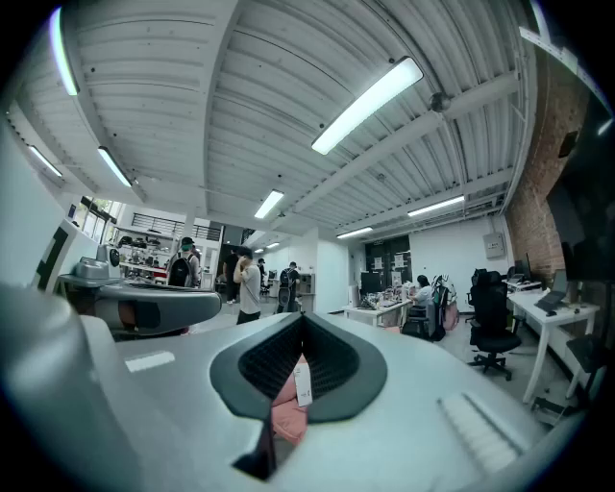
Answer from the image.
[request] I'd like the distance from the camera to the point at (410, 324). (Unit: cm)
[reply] Maybe 173 cm.
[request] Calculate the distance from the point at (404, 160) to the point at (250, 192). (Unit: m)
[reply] Approximately 2.92 m.
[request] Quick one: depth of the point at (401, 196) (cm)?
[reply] The depth is 280 cm.
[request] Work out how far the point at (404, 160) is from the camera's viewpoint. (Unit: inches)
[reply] Around 73 in.
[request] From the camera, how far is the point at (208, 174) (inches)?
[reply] I'd estimate 88 in.
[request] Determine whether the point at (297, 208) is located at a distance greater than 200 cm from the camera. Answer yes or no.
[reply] yes
